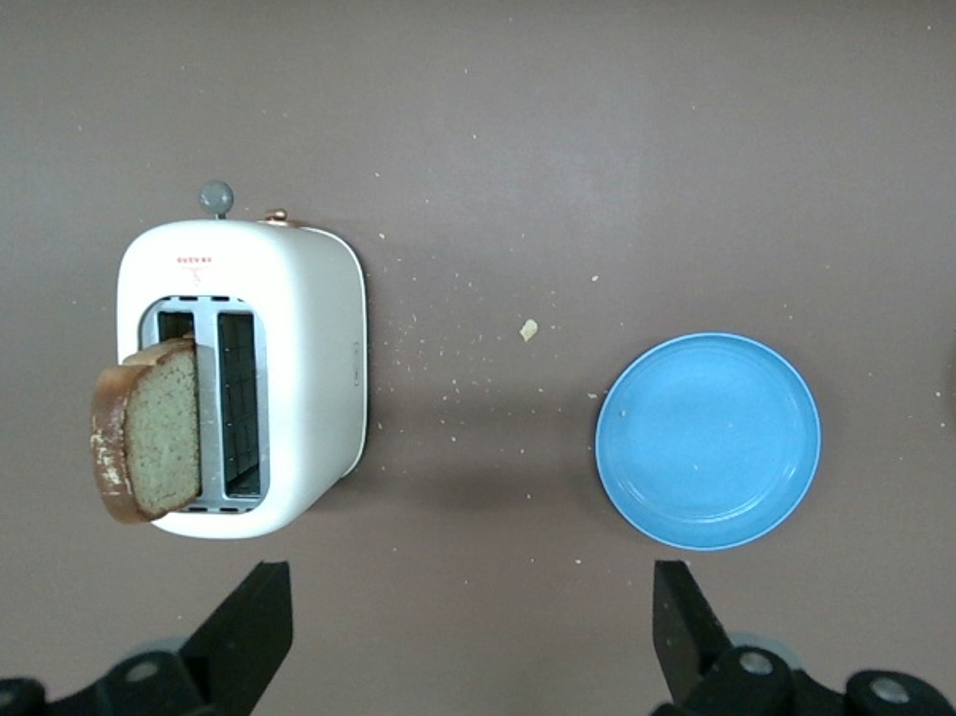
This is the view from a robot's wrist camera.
**Which side of the frame should the arm head for if it wants to touch the white toaster at column 270, row 296: right or left?
[A] right [B] left**
B

**Pulling the blue plate at column 707, row 429 toward the side edge of the photo it's closest to: left or right?
[A] left [B] right**
B

